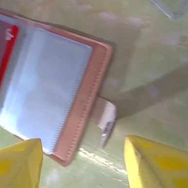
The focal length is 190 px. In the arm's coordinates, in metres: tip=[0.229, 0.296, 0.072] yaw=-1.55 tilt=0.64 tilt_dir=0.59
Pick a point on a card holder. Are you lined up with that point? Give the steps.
Card holder: at (44, 86)
Where the gripper would land if lowered straight down: (110, 124)
Gap right in the picture ~ -0.054 m
Gap up in the picture ~ 0.031 m
Picture right, in the arm's axes = (cos(yaw), sin(yaw)) = (cos(-1.55), sin(-1.55)) = (0.021, -1.000)
Picture up, in the arm's axes = (-sin(yaw), cos(yaw)) = (1.000, 0.021)
Move = gap right * picture right + gap up * picture up = -0.054 * (0.021, -1.000) + 0.031 * (1.000, 0.021) = (0.030, 0.055) m
New position = tip + move = (0.229, 0.296) + (0.030, 0.055) = (0.259, 0.351) m
Length of the move = sqrt(0.030**2 + 0.055**2) = 0.063 m
Lined up (within 0.02 m)? 0.063 >= 0.02, so no
